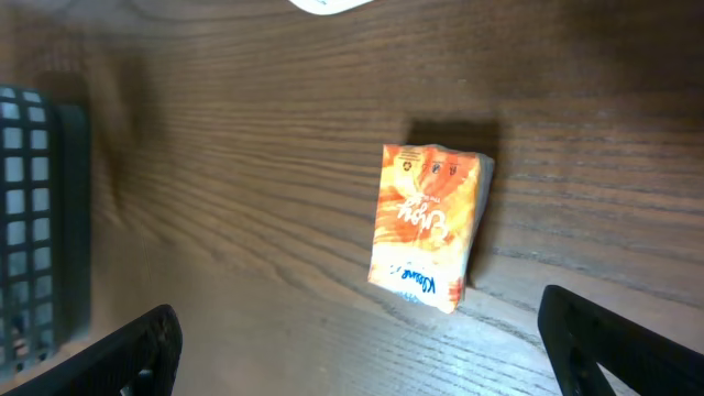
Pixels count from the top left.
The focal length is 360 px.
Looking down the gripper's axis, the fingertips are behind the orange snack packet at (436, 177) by 81 mm.
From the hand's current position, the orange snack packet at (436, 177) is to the right.
